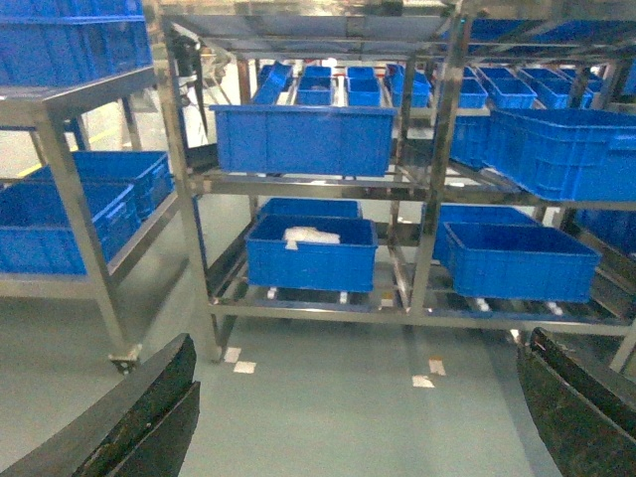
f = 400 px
[INFO] depth of the surface at (235, 334): 151 centimeters
[INFO] farther from viewpoint the surface at (249, 142) vs the surface at (363, 294): the surface at (363, 294)
[INFO] the surface at (582, 41) depth from viewpoint: 105 centimeters
[INFO] Euclidean the surface at (363, 294)–the surface at (582, 41): 101 centimeters
